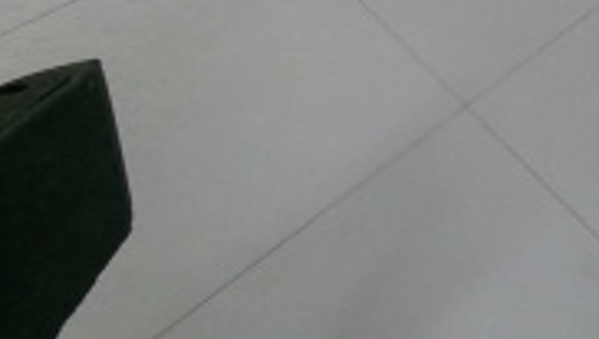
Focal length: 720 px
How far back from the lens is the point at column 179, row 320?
171mm

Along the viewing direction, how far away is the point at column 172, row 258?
178mm

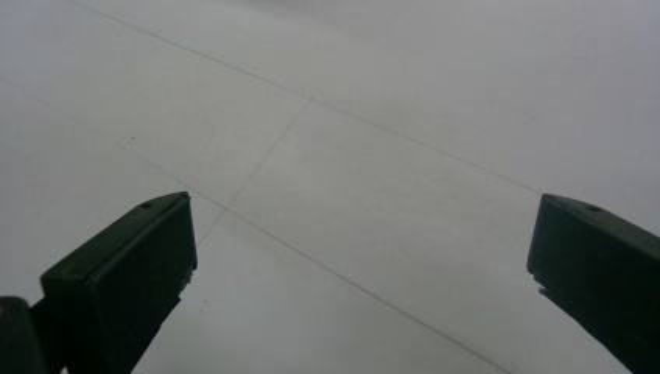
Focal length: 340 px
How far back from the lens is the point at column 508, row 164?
195mm

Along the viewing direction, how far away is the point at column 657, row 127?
199mm

